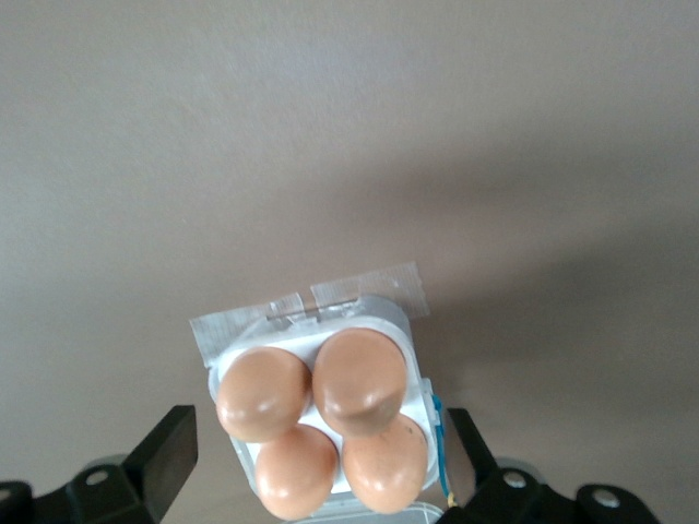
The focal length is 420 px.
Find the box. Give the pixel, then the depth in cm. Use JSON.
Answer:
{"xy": [366, 311], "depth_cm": 20.7}

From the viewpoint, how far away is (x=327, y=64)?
0.20m

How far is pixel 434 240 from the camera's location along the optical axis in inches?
8.43

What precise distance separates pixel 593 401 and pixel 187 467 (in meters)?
0.21

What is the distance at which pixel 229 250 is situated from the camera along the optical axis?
0.23 m

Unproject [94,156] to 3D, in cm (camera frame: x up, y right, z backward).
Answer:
(5.6, -13.6, -22.1)

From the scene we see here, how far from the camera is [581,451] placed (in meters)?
0.24

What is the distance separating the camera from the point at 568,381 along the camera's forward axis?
22.8 cm

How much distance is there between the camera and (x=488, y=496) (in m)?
0.10

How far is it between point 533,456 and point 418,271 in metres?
0.13

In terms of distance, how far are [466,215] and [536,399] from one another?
112 millimetres

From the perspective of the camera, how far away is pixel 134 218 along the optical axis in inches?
9.00

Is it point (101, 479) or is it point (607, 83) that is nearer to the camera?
point (101, 479)

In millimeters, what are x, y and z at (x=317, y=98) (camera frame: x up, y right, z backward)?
(79, -17, -201)

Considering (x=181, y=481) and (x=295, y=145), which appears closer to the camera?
(x=181, y=481)

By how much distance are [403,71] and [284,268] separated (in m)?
0.11

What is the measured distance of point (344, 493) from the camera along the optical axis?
21.6 centimetres

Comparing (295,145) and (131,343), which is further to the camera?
(131,343)
